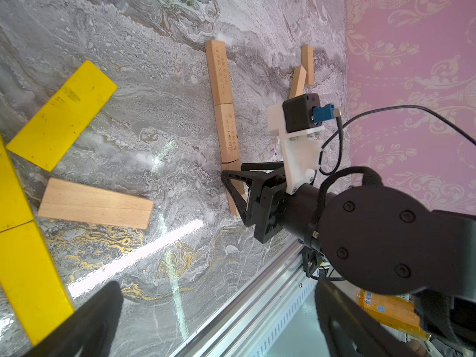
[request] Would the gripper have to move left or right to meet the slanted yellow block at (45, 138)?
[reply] Left
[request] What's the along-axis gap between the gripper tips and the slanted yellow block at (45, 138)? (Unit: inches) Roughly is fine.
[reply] ~3 inches
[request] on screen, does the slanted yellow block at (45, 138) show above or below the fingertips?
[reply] Above
